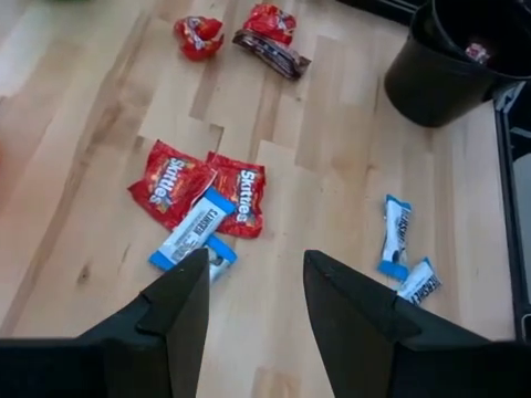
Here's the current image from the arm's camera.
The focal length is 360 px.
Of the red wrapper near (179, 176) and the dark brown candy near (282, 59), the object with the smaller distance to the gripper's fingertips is the red wrapper.
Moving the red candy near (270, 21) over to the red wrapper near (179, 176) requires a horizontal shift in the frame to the left.
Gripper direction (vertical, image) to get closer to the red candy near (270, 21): up.
